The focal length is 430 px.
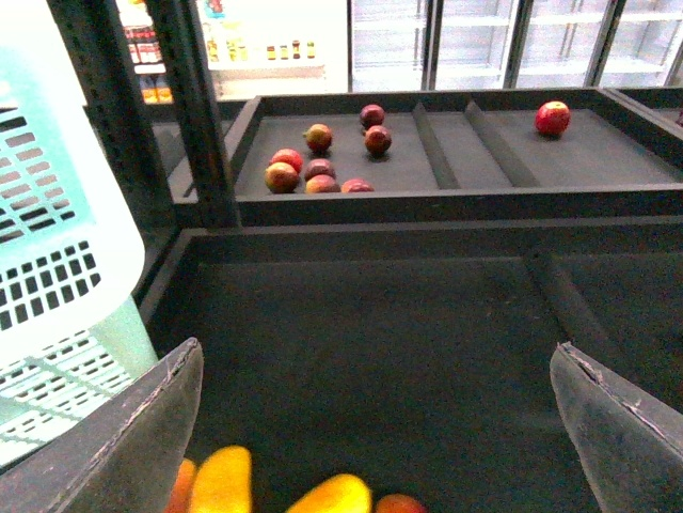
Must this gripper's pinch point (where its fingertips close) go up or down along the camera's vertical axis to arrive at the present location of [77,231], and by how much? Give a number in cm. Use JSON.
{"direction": "up", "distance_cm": 5.5}

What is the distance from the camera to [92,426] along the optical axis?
70 mm

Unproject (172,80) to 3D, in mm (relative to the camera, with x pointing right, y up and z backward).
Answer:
(-229, 244, -570)

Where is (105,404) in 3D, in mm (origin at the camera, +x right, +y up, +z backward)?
(-43, -26, -76)

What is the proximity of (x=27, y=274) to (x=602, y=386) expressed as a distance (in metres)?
0.48

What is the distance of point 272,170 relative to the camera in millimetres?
899

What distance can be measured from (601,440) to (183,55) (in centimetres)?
63.2

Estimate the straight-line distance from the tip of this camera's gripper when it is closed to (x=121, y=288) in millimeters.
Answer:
162

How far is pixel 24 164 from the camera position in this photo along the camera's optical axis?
1.245 ft

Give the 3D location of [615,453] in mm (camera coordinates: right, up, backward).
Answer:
(51, -36, -79)

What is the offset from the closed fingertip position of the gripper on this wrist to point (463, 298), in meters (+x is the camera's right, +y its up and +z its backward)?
(0.204, -0.042, -0.638)

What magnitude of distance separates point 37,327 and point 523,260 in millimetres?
777

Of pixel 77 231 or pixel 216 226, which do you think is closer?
pixel 77 231

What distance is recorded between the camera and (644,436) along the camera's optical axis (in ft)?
0.24

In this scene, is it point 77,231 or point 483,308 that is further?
point 483,308

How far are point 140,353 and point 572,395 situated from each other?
0.29m

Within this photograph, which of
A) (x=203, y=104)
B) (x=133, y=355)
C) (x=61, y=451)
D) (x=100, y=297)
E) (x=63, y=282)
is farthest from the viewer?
(x=203, y=104)

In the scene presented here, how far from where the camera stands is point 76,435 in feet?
0.23

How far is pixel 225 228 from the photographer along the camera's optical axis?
756 millimetres

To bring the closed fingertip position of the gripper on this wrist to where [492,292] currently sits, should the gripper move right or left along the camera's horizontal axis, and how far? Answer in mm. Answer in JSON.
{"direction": "right", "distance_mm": 260}

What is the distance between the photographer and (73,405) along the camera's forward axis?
290 mm

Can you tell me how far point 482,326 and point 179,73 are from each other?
1.918 feet

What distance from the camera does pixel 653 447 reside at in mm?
70

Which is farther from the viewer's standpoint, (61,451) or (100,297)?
(100,297)

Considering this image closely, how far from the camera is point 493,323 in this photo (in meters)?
0.69

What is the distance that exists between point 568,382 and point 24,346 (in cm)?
21.5

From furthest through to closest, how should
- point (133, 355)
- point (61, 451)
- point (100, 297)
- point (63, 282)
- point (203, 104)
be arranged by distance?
1. point (203, 104)
2. point (63, 282)
3. point (133, 355)
4. point (100, 297)
5. point (61, 451)
